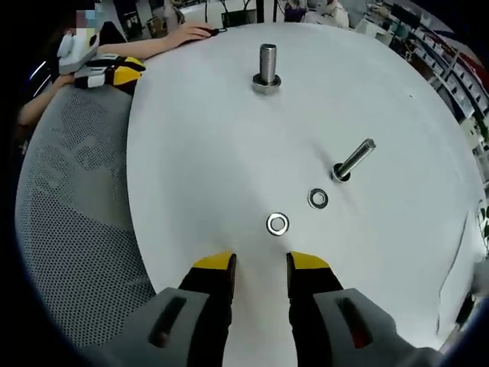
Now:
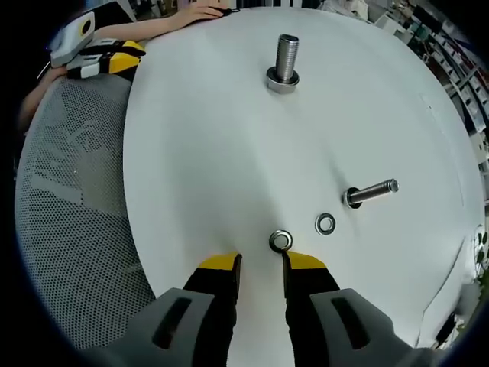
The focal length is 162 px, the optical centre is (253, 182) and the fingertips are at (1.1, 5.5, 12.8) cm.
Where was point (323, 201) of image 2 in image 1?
[312, 179]
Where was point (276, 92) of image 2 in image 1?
[261, 93]
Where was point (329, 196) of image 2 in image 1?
[317, 174]
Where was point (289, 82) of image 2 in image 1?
[273, 84]
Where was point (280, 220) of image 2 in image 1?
[274, 205]
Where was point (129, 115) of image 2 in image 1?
[131, 126]
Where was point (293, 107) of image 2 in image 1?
[276, 104]
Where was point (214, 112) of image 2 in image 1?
[208, 114]
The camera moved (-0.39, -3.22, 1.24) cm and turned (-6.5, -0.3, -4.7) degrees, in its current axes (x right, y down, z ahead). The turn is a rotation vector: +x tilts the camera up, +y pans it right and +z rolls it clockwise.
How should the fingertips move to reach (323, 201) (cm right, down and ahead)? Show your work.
In image 1: (312, 179)
Lens distortion: small
Corrected for the turn = (312, 179) rotated by (6.5, 0.3, 4.7) degrees = (314, 165)
Parallax in y = 165 − 201 = -36 px
Pixels from centre = 165 − 182 = -17 px
Depth = (focal length × move down − pixels from centre × move ahead) ÷ parallax = (162 × (-3.22) − (-17) × 1.24) ÷ (-36) = (-521.64 − (-21.08)) ÷ (-36) = -500.56 ÷ (-36) = 13.9 cm
Right of the camera ≈ 6.5 cm
Down from the camera ≈ 1.7 cm
From the fingertips = (right, down, depth) − fingertips = (6.5, 1.7, 13.9) − (1.1, 5.5, 12.8) = (5.4, -3.8, 1.1) cm
Between the fingers? no
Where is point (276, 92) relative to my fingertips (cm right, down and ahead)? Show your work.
In image 1: (261, 93)
Lens distortion: large, but it mostly cancels out here
Corrected for the turn = (261, 93) rotated by (6.5, 0.3, 4.7) degrees = (271, 68)
Parallax in y = 68 − 92 = -24 px
Pixels from centre = 68 − 182 = -114 px
Depth = (focal length × move down − pixels from centre × move ahead) ÷ parallax = (162 × (-3.22) − (-114) × 1.24) ÷ (-24) = (-521.64 − (-141.36)) ÷ (-24) = -380.28 ÷ (-24) = 15.8 cm
Right of the camera ≈ 2.6 cm
Down from the camera ≈ -9.9 cm
From the fingertips = (right, down, depth) − fingertips = (2.6, -9.9, 15.8) − (1.1, 5.5, 12.8) = (1.5, -15.4, 3.0) cm
Between the fingers? no
